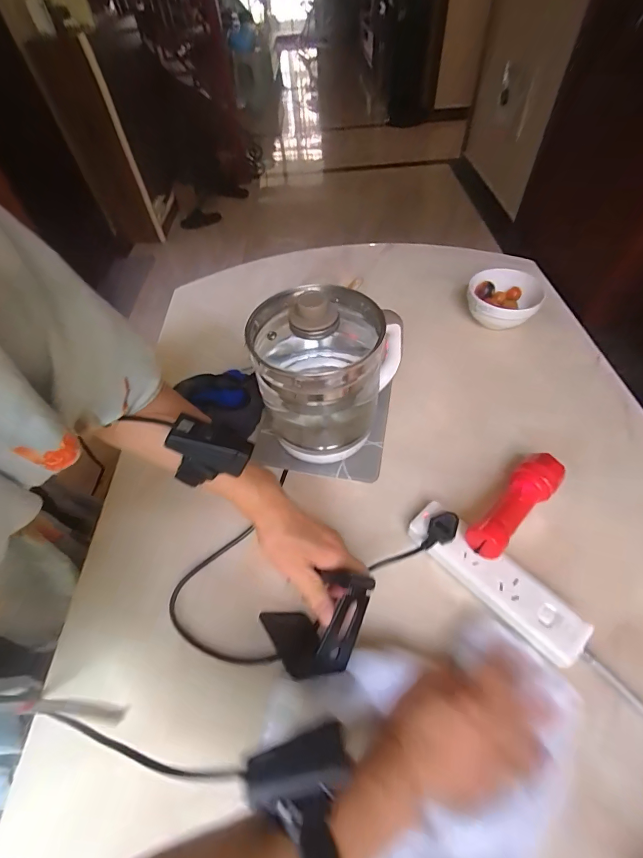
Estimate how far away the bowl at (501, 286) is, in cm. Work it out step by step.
Edge pixels: (465, 296), (545, 296)
True size ~ 14.8 cm
Apparent size = 545 - 465 = 80 px
Focal length ~ 370 px
Distance = focal length * true size / apparent size = 370 * 14.8 / 80 = 68.5 cm
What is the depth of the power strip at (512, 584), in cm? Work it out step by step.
Edge pixels: (417, 514), (582, 653)
True size ~ 24.5 cm
Apparent size = sqrt((582 - 417)**2 + (653 - 514)**2) = 216 px
Distance = focal length * true size / apparent size = 370 * 24.5 / 216 = 42.0 cm
